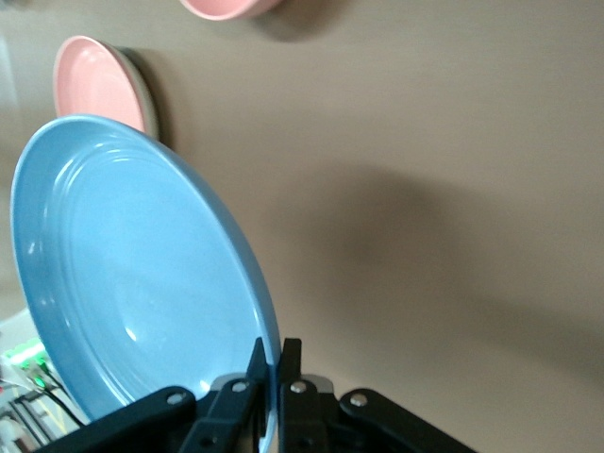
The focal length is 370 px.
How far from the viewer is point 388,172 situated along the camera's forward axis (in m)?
0.282

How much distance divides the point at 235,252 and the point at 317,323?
257 millimetres

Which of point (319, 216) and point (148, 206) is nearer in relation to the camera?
point (148, 206)

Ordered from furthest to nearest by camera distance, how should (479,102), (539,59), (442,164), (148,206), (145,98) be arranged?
(145,98), (442,164), (479,102), (539,59), (148,206)

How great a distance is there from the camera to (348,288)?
0.332 metres

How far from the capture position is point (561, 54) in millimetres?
203

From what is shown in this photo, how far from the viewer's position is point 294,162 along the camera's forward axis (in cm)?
33.1

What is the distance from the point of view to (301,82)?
1.001 feet

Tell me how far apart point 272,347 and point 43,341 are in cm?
17.3

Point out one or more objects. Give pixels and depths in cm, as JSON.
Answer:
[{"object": "blue plate", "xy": [142, 273], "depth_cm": 18.7}]

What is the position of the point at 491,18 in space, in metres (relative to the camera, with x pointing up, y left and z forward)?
(0.126, -0.112, 0.218)

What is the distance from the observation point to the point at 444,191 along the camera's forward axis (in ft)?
0.854

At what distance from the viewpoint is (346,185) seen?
0.306m

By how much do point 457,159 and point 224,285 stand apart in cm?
18.1

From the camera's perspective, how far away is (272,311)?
5.34 inches

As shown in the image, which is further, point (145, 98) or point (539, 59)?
point (145, 98)

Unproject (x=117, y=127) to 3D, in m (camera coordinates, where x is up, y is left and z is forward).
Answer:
(0.039, 0.073, 0.142)

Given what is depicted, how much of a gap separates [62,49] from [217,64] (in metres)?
0.256
